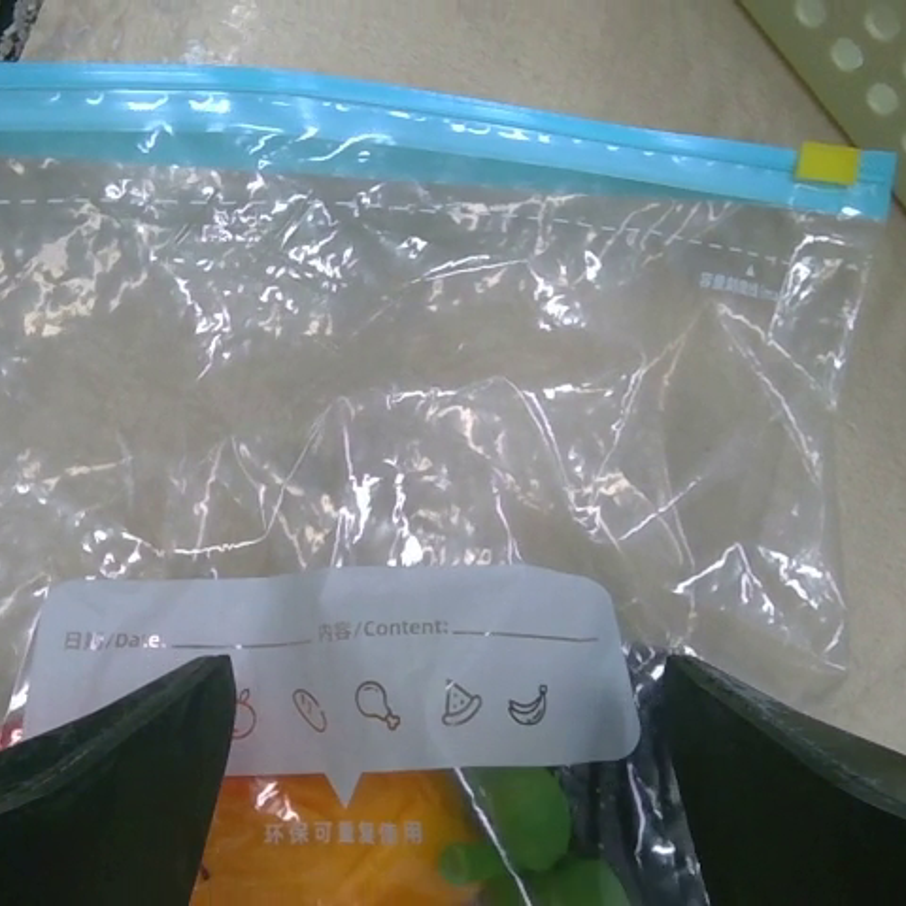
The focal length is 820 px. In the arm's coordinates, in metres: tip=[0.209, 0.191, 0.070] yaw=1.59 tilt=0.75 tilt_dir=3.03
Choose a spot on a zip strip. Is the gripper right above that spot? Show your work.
Zip strip: pixel (297, 121)
Spot straight below the gripper: (441, 653)
Gap right in the image: about -0.027 m
Gap up in the image: about 0.106 m
Image right, in the arm's axes = (cos(yaw), sin(yaw)) = (cos(1.59), sin(1.59)) = (-0.019, 1.000)
Image up, in the arm's axes = (-sin(yaw), cos(yaw)) = (-1.000, -0.019)
Move = gap right * image right + gap up * image up = -0.027 * (-0.019, 1.000) + 0.106 * (-1.000, -0.019) = (-0.105, -0.029) m
Target = tip + move = (0.209, 0.191) + (-0.105, -0.029) = (0.104, 0.162) m
Length of the move = sqrt((-0.105)^2 + (-0.029)^2) = 0.109 m
Lined up (within 0.02 m)? 0.109 >= 0.02, so no
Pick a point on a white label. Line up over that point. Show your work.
White label: pixel (419, 669)
Spot straight below the gripper: (441, 653)
Gap right in the image: about -0.004 m
Gap up in the image: about -0.003 m
Image right, in the arm's axes = (cos(yaw), sin(yaw)) = (cos(1.59), sin(1.59)) = (-0.019, 1.000)
Image up, in the arm's axes = (-sin(yaw), cos(yaw)) = (-1.000, -0.019)
Move = gap right * image right + gap up * image up = -0.004 * (-0.019, 1.000) + (-0.003) * (-1.000, -0.019) = (0.003, -0.004) m
Target = tip + move = (0.209, 0.191) + (0.003, -0.004) = (0.212, 0.187) m
Length of the move = sqrt(0.003^2 + (-0.004)^2) = 0.005 m
Already lined up (within 0.02 m)? 0.005 < 0.02, so yes
